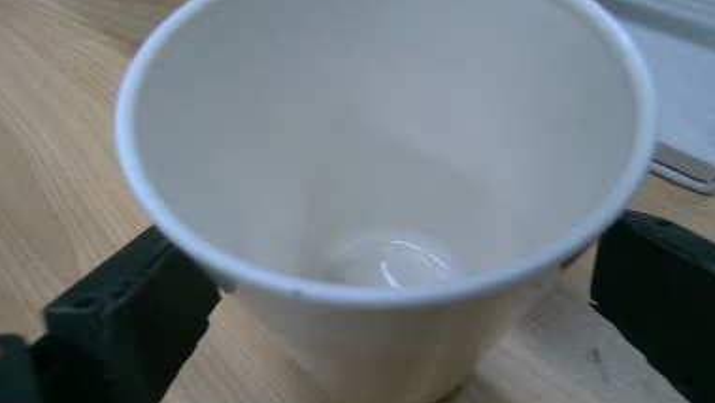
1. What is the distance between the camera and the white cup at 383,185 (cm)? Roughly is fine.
13 cm.
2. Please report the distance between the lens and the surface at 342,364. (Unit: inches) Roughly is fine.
3 in.
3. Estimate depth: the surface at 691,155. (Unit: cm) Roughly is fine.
15 cm.
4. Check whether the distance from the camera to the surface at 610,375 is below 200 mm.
Yes.
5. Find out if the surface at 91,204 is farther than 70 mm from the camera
Yes.
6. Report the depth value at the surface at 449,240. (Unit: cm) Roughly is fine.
14 cm.
